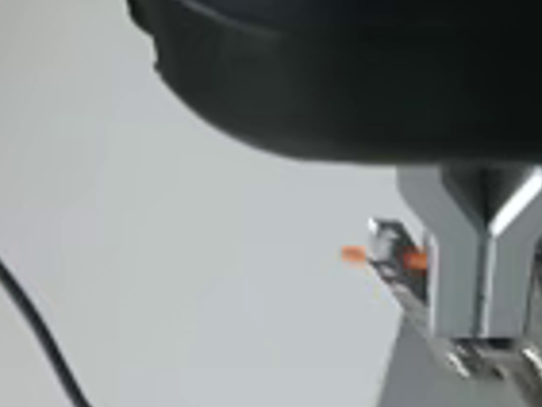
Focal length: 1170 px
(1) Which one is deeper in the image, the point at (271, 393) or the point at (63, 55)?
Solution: the point at (63, 55)
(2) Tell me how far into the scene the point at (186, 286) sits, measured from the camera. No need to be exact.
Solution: 18 inches
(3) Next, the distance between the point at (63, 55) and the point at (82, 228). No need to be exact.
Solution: 4 inches
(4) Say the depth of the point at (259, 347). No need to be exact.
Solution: 17 inches
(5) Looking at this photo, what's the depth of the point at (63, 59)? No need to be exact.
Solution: 22 inches
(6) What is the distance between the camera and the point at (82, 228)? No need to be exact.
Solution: 19 inches
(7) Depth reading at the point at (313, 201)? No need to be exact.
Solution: 18 inches
